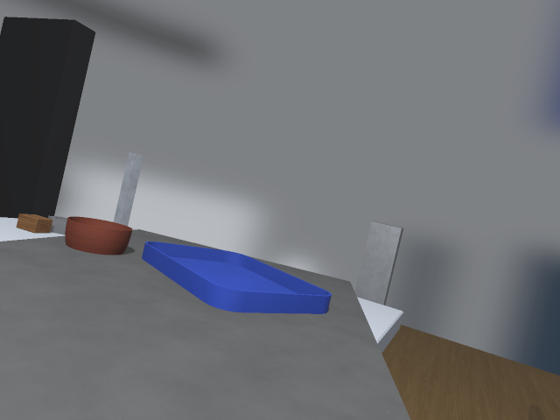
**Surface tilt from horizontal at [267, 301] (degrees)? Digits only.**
90

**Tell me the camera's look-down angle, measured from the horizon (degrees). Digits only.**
1

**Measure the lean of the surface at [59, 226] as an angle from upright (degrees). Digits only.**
0

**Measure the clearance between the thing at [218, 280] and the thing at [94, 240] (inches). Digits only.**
0.9

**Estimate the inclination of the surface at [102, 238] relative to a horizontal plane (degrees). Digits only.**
86

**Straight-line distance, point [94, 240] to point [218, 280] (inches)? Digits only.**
6.6

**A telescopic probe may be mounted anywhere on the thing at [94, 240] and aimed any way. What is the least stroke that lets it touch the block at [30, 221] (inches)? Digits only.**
1.9

